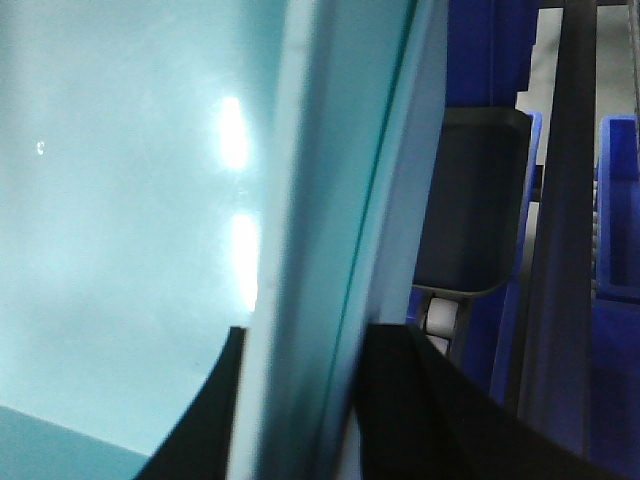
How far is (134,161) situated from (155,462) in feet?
0.467

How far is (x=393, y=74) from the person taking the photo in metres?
0.099

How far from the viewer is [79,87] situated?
196mm

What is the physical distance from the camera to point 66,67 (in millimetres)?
197

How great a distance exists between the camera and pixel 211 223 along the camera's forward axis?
181mm

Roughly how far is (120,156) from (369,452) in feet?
0.521

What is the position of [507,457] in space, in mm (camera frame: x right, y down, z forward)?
(25, 31, 66)

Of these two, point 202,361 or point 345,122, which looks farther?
point 202,361

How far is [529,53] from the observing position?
1.621 feet

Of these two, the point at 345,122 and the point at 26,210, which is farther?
the point at 26,210

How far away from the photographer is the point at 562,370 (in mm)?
330

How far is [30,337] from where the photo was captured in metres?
0.218

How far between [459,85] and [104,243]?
424 mm

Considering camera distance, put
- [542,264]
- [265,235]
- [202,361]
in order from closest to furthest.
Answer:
[265,235], [202,361], [542,264]

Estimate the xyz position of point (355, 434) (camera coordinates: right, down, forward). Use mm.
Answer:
(7, 43, 102)

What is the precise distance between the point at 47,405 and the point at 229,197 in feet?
0.419

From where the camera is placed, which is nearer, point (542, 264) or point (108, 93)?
point (108, 93)

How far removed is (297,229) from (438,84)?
0.426ft

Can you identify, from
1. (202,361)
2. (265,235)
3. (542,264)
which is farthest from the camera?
(542,264)

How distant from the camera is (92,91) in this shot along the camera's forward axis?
0.194 m

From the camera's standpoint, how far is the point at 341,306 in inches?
3.71

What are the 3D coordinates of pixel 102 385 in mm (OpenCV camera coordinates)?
(-88, 66, 202)

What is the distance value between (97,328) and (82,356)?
0.015 metres
